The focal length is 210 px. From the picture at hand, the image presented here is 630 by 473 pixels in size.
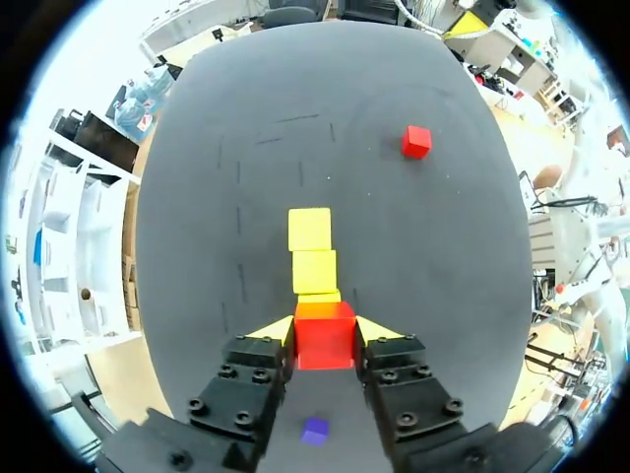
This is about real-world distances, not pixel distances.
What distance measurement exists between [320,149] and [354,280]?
16.9 cm

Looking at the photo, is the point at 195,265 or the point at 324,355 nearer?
the point at 324,355

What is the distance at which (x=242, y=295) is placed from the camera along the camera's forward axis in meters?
0.23

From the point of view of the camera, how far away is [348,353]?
95 millimetres

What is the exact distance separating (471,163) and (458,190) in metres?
0.06

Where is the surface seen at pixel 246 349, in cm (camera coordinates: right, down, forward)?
(-2.9, 4.1, 6.7)

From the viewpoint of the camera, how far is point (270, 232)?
24.0 centimetres

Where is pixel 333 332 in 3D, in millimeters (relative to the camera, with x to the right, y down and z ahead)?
(4, 46, 96)

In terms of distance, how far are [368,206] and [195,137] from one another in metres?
0.29

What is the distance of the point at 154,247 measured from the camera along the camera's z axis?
24.1 centimetres

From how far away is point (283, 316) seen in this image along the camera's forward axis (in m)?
0.23

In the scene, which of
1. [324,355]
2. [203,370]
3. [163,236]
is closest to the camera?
[324,355]

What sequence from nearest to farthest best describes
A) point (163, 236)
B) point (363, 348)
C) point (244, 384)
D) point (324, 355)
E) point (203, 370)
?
point (244, 384)
point (363, 348)
point (324, 355)
point (203, 370)
point (163, 236)

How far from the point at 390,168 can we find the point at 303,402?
330mm

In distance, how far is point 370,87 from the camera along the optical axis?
263 mm

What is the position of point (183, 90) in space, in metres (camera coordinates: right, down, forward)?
(-0.308, -0.330, 0.282)

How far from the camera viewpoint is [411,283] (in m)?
0.23

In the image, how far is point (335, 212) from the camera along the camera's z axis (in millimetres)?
240

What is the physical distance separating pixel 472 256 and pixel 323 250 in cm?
22.0

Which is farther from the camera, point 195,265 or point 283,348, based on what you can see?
point 195,265

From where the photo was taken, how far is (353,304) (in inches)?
8.96

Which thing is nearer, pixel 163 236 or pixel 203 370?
pixel 203 370

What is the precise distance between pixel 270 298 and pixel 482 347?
0.32 metres
